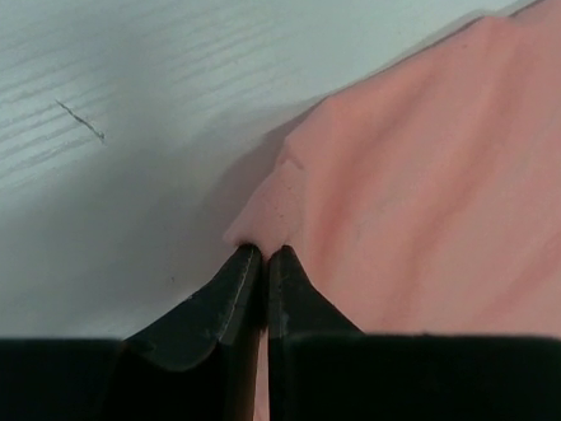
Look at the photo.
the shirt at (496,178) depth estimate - 20cm
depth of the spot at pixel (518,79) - 19cm
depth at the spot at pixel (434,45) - 18cm
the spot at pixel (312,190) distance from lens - 18cm
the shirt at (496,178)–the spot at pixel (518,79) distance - 4cm
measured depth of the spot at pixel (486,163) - 20cm
